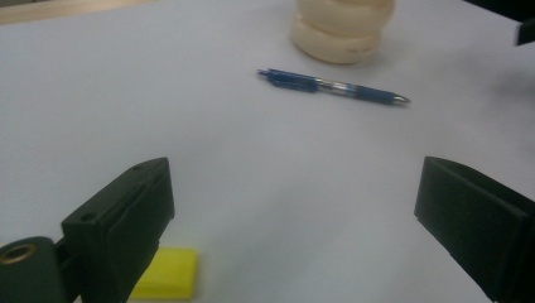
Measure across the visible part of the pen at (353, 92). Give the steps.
Physical size ≈ 14.7 cm
Endpoints: (259, 75), (409, 103)
Size in pixels = √((409 - 259)² + (103 - 75)²) = 153 px
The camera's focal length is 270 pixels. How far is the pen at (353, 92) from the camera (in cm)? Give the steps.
Distance from the camera = focal length · physical size / size in pixels = 270 · 14.7 / 153 = 25.9 cm
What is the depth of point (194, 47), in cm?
28.8
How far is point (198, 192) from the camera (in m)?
0.179
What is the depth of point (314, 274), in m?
0.153
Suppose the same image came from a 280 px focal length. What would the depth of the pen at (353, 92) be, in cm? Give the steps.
Distance from the camera = focal length · physical size / size in pixels = 280 · 14.7 / 153 = 26.9 cm
